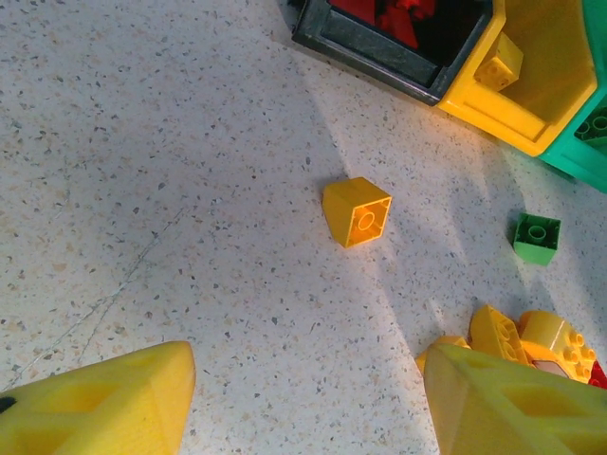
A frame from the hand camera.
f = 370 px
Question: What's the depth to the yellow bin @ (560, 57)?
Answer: 31.2 centimetres.

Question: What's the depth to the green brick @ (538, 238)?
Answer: 30.8 centimetres.

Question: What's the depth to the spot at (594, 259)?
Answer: 38.0 centimetres.

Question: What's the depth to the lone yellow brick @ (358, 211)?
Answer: 22.6 centimetres.

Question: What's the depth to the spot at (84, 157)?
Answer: 18.5 centimetres.

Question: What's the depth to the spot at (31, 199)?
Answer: 17.0 centimetres.

